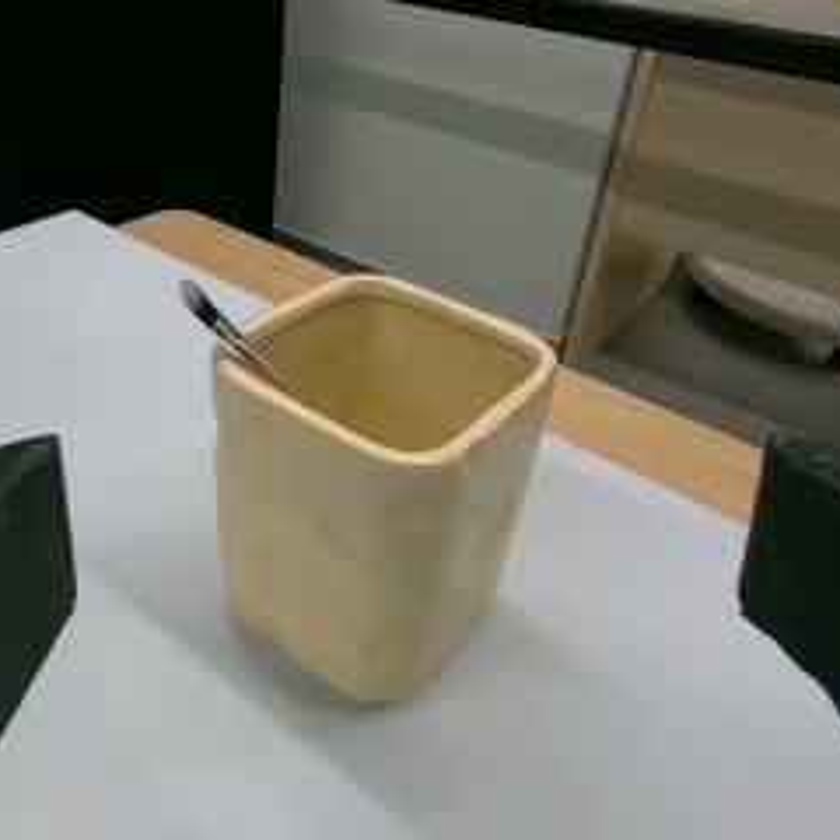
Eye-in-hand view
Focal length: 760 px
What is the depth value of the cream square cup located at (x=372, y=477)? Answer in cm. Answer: 18.6
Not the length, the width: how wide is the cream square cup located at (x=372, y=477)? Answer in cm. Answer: 9.5
